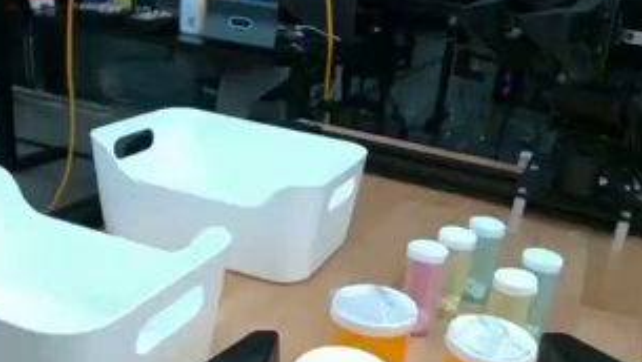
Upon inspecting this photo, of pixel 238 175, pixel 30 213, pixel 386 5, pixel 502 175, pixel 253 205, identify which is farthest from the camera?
pixel 386 5

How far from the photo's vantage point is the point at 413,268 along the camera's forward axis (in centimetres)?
44.8

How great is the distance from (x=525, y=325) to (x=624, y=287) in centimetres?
18.8

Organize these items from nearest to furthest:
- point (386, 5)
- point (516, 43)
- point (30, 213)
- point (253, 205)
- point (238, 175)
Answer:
point (30, 213), point (253, 205), point (516, 43), point (238, 175), point (386, 5)

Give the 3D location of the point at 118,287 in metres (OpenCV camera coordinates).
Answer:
(-0.125, 0.066, 0.422)

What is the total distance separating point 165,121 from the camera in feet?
2.079

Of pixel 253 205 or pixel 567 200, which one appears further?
pixel 567 200

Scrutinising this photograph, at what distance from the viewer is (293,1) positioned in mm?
2411

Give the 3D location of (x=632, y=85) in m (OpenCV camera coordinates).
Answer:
(0.244, -0.074, 0.531)

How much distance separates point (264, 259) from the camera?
20.09 inches

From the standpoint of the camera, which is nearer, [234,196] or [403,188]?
[234,196]

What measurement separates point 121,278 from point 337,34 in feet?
7.439

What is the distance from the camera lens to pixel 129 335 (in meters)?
0.305

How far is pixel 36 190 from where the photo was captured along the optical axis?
3.038 metres

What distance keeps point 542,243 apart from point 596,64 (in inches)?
7.65

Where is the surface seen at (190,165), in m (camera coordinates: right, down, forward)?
(-0.121, -0.013, 0.645)

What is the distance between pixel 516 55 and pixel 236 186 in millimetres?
274

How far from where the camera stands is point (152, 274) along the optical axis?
16.09 inches

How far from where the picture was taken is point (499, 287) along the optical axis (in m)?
0.419

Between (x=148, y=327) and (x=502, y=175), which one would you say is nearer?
(x=148, y=327)

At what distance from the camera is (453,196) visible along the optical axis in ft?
2.493

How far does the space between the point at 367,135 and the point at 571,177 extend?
0.290 m

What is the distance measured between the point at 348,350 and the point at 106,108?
407.2 centimetres
